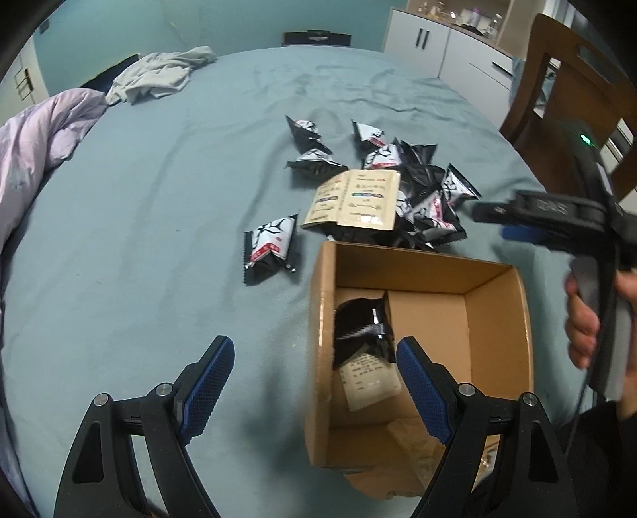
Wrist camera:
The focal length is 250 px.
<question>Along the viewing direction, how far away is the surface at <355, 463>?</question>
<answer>4.3 inches</answer>
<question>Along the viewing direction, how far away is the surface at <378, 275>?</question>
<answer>7.6 inches</answer>
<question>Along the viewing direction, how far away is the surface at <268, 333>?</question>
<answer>7.8 inches</answer>
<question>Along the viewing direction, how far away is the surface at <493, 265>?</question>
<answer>6.7 inches</answer>
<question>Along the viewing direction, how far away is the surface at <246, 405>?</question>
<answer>6.7 inches</answer>
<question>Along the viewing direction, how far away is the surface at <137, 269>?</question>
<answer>8.1 inches</answer>
